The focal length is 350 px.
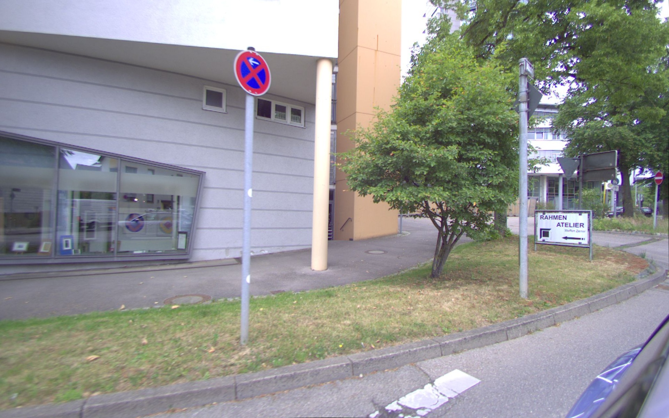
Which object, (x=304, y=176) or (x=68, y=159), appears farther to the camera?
(x=304, y=176)

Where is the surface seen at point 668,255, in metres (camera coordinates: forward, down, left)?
(10.54, 1.47, -10.32)

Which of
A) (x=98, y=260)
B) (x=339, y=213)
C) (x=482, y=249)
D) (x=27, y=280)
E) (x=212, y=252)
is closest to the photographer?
(x=27, y=280)

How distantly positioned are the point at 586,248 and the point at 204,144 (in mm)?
10952

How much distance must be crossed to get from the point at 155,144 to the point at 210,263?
3.50 meters

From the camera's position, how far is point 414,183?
590cm

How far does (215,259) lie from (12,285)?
436 cm

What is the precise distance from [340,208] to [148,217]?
776 cm

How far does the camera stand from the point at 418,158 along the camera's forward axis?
5.25m

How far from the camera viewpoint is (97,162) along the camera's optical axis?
8938mm

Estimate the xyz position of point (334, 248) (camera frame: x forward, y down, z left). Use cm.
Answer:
(1165, 139, -15)

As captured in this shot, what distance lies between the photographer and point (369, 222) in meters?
14.7

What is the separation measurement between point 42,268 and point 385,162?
8.66 meters

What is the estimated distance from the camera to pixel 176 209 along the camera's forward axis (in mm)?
9906

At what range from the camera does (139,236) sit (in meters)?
11.6

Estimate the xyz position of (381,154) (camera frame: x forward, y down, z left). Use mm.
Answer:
(6327, -899, -937)

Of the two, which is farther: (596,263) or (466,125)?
(596,263)

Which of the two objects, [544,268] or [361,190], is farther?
[544,268]

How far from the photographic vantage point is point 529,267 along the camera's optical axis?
695 centimetres

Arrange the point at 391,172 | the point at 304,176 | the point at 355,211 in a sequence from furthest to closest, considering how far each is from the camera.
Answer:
1. the point at 355,211
2. the point at 304,176
3. the point at 391,172

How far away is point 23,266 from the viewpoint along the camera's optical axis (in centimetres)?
831

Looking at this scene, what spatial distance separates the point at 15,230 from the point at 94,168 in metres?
6.16

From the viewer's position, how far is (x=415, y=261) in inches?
363
